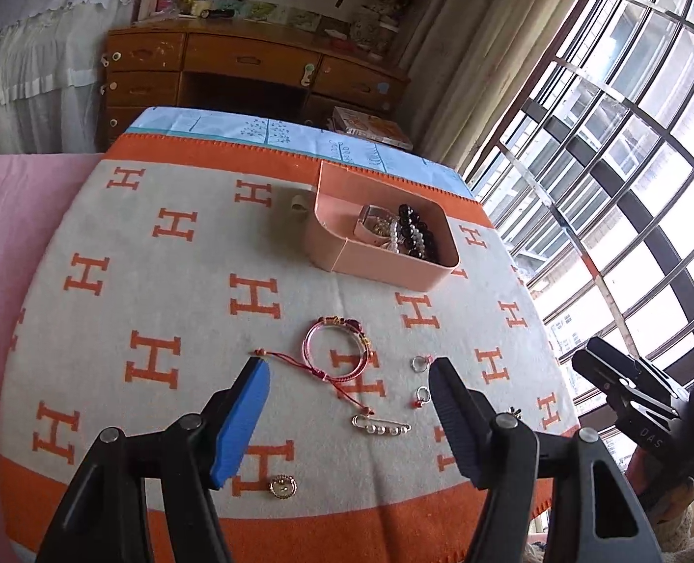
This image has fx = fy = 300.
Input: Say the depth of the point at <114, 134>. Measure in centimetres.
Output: ~89 centimetres.
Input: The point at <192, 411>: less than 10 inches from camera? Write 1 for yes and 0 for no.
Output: 1
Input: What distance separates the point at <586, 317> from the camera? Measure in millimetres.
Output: ~571 millimetres.
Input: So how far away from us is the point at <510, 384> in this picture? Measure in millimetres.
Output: ~313 millimetres.
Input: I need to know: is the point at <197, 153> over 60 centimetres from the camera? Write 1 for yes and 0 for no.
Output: 0
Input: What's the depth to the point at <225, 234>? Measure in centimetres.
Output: ~30 centimetres.
